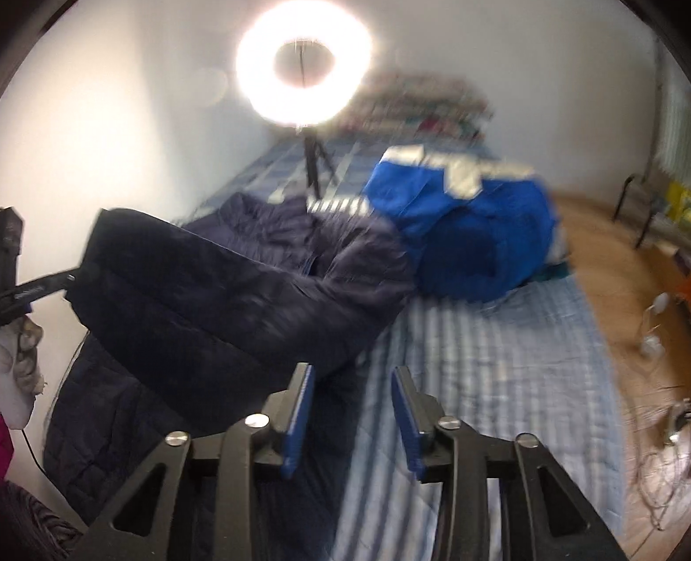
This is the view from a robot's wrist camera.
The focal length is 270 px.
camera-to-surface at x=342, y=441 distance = 0.23 m.
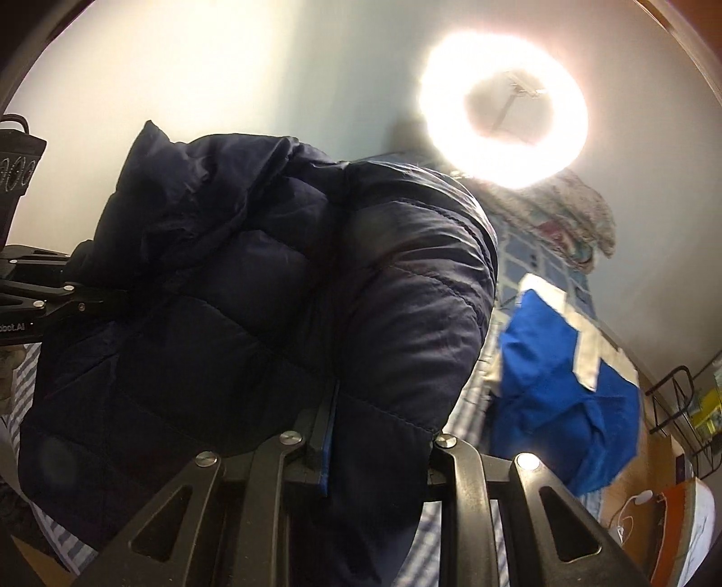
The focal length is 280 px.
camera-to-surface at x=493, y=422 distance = 0.33 m.
